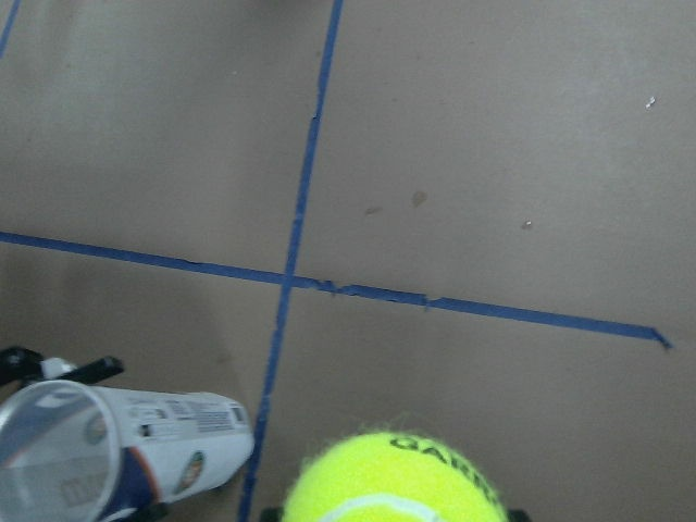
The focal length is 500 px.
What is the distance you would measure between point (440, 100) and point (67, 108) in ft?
1.338

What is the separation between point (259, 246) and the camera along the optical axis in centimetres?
48.1

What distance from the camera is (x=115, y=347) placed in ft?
1.601

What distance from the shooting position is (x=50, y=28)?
0.586m

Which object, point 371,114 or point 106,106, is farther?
point 106,106

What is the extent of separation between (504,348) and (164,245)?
33.5 centimetres

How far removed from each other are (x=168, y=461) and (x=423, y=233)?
0.895ft

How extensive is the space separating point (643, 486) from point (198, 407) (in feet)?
1.124

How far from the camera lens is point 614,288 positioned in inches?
16.28

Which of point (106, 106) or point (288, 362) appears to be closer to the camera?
point (288, 362)

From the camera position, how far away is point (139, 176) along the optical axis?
1.712 feet

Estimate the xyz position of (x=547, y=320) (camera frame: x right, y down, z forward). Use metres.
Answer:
(0.165, 0.051, 0.419)

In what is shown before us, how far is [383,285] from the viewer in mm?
451

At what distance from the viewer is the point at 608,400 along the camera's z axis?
398mm

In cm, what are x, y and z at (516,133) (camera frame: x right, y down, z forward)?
(15.1, -11.4, 45.5)

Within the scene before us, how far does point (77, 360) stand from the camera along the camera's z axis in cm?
49.3

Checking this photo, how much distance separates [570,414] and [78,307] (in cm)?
46.6

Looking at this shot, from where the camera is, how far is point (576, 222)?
0.430 m

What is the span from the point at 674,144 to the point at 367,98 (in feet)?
0.899

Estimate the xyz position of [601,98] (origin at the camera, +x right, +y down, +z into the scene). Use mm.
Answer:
(225, -143, 447)

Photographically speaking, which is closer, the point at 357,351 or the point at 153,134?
the point at 357,351

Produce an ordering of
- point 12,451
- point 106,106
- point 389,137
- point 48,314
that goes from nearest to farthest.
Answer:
point 12,451
point 389,137
point 48,314
point 106,106

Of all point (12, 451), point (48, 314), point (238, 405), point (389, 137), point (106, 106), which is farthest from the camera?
point (106, 106)
